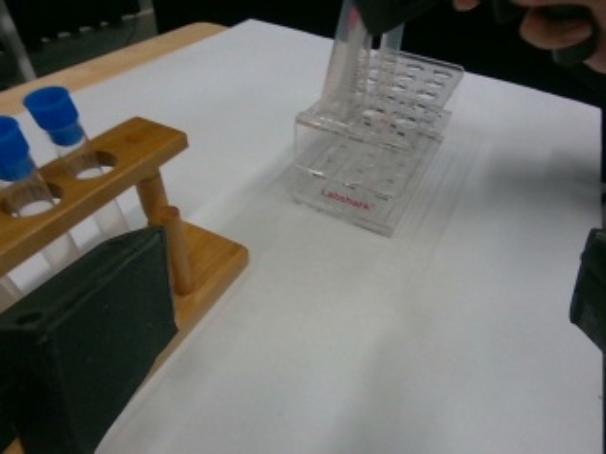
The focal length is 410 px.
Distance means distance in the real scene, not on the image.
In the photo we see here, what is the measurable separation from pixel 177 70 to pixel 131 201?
0.775 feet

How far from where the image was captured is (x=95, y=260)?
7.6 cm

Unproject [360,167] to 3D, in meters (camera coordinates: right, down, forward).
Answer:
(0.040, -0.040, 0.278)

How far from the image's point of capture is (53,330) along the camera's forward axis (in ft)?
0.191

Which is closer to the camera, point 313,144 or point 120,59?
point 313,144

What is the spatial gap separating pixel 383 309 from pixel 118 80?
38.7 cm

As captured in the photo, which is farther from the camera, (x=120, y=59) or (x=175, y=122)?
(x=120, y=59)

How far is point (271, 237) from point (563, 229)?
0.725 feet

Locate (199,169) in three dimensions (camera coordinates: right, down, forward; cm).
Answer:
(-8.3, -4.7, 34.3)

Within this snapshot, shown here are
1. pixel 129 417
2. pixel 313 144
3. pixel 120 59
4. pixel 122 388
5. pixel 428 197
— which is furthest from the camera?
pixel 120 59

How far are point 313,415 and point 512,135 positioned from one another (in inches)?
13.64

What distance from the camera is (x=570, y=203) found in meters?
0.325

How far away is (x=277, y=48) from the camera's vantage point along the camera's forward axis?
55.1 cm

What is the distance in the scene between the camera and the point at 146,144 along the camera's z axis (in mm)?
210

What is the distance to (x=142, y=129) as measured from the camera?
0.723 ft

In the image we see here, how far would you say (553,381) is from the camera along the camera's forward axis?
210mm

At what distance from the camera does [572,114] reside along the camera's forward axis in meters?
0.444
